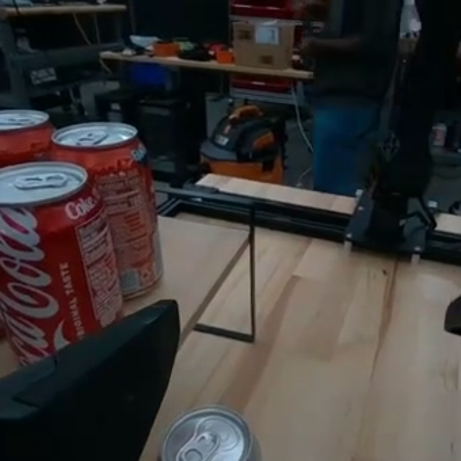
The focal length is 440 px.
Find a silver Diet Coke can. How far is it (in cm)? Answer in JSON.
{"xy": [212, 453], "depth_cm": 26.0}
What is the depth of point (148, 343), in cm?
8.8
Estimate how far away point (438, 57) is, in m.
0.517
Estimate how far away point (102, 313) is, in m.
0.253
